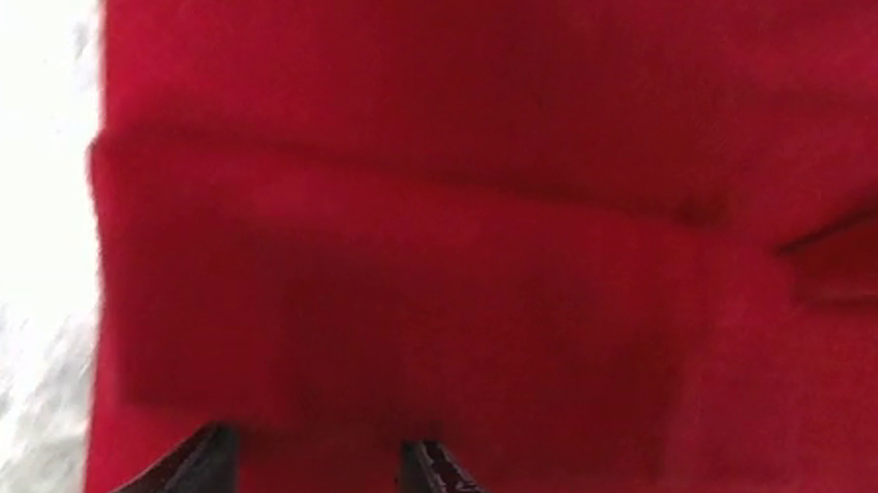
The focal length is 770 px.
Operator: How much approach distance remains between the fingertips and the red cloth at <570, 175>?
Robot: 2.9 cm
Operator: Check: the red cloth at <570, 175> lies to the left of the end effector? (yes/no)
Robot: No
